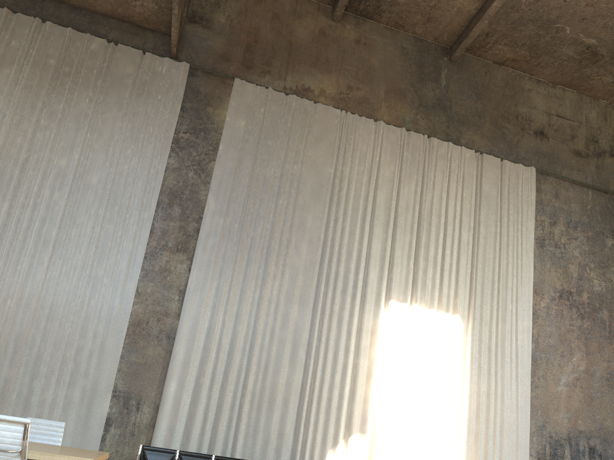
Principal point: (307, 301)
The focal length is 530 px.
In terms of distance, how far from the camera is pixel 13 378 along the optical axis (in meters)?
8.93

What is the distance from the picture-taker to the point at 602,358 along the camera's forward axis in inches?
496

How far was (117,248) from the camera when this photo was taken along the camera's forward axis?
10.00 m

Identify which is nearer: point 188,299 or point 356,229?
point 188,299

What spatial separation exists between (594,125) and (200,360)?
40.3 feet

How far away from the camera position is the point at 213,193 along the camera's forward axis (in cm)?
1076

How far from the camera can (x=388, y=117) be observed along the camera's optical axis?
1259cm

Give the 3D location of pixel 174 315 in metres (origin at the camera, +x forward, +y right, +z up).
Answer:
(10.15, -2.55, -0.28)

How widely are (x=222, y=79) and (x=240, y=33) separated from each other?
131 centimetres

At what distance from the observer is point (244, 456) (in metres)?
9.74

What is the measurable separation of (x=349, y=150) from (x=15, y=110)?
6.77 metres

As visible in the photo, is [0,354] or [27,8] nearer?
[0,354]

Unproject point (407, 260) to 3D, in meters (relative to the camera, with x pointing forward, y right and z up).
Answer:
(11.62, 2.22, 0.90)

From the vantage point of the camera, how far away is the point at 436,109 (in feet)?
42.7

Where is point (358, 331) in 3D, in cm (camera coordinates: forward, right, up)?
(1095, 108, -63)

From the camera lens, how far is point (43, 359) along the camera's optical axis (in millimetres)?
9179

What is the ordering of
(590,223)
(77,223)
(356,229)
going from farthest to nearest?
1. (590,223)
2. (356,229)
3. (77,223)

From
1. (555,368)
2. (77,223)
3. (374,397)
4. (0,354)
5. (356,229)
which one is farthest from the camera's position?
(555,368)

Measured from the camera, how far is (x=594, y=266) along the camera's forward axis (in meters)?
13.2

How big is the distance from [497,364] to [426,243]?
3.10m

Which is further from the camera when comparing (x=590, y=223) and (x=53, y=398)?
(x=590, y=223)

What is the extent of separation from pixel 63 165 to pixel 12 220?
1429mm

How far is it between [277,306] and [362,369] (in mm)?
2145
